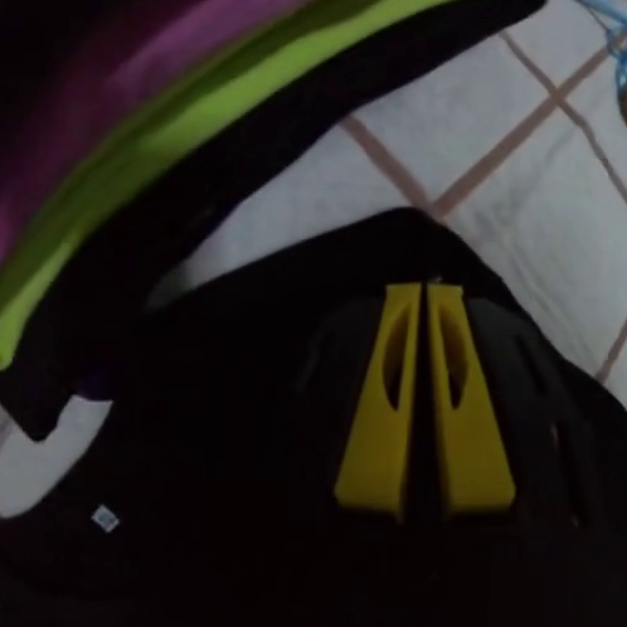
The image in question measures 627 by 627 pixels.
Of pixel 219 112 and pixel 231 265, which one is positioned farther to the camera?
pixel 231 265

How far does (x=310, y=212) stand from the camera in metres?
0.241

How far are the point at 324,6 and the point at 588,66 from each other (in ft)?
1.275

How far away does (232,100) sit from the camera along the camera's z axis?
0.380ft

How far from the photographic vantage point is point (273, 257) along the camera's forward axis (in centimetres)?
23.0

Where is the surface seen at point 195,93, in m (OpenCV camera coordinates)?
(-0.046, -0.074, 0.109)

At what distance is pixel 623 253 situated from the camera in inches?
10.48

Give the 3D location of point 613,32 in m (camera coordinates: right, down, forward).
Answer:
(0.386, -0.401, 0.265)

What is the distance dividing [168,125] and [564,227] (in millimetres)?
315

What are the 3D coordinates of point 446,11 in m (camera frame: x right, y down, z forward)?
(0.058, -0.158, 0.133)

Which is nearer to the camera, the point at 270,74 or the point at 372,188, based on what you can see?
the point at 270,74

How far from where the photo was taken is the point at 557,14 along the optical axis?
258 mm

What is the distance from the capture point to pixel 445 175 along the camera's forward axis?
249mm

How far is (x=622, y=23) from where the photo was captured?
0.265 m

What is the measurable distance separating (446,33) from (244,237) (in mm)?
175

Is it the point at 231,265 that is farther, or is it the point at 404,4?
the point at 231,265

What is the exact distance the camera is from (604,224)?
0.263 metres

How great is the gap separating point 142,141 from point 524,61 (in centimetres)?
36.1

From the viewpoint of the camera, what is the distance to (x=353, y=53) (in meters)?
0.130

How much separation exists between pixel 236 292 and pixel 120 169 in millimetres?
120

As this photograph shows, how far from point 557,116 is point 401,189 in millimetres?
201
